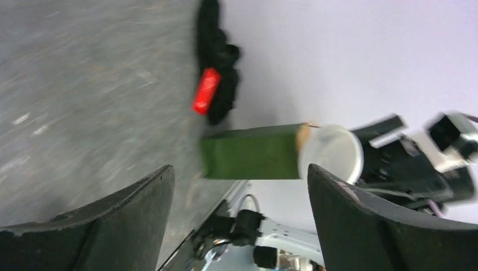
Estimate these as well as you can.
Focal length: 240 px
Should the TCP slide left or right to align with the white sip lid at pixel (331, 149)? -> right
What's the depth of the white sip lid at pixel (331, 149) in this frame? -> 351mm
